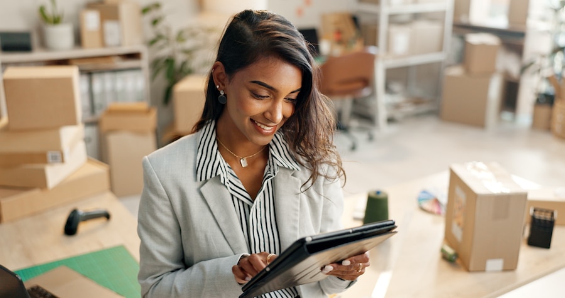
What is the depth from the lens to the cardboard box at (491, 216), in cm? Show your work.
Edges: (485, 163), (485, 271)
Real size parallel to the image plane ≈ 34.3 cm
Size in the image = 271 - 163 = 108 px
Focal length ≈ 570 px
Distance from the camera = focal length · real size / size in the image = 570 · 34.3 / 108 = 181.0 cm
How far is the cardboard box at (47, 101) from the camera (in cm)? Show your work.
Edges: (5, 97), (80, 98)
Real size parallel to the image plane ≈ 33.9 cm
Size in the image = √((80 - 5)² + (98 - 97)²) = 75 px
Distance from the camera = focal length · real size / size in the image = 570 · 33.9 / 75 = 257.6 cm
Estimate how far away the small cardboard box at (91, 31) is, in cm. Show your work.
Edges: (89, 9), (92, 47)
Real size parallel to the image plane ≈ 27.5 cm
Size in the image = √((92 - 89)² + (47 - 9)²) = 38 px
Distance from the camera = focal length · real size / size in the image = 570 · 27.5 / 38 = 412.5 cm
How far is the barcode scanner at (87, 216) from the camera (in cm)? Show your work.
Edges: (63, 231), (108, 212)
Real size parallel to the image plane ≈ 18.8 cm
Size in the image = √((108 - 63)² + (231 - 212)²) = 49 px
Distance from the camera = focal length · real size / size in the image = 570 · 18.8 / 49 = 218.7 cm
